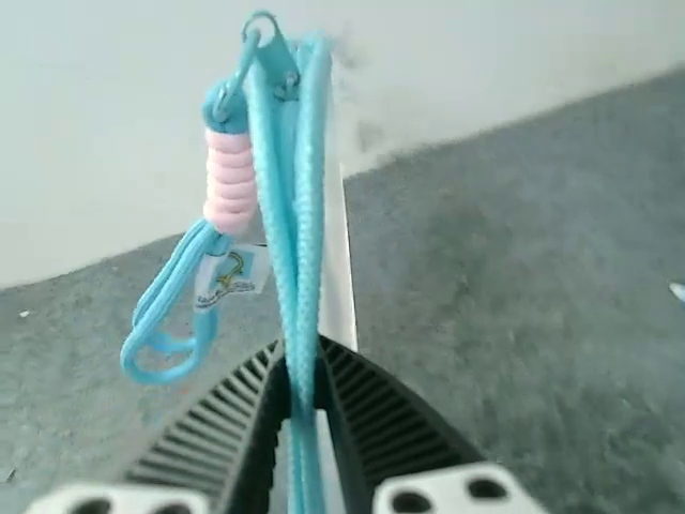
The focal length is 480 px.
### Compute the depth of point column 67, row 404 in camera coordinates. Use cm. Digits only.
36.5

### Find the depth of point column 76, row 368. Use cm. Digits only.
38.7

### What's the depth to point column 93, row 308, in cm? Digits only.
43.3

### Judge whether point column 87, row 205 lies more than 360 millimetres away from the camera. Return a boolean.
True

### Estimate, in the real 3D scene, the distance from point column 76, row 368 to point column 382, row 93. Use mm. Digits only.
347

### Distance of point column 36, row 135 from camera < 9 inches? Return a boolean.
False

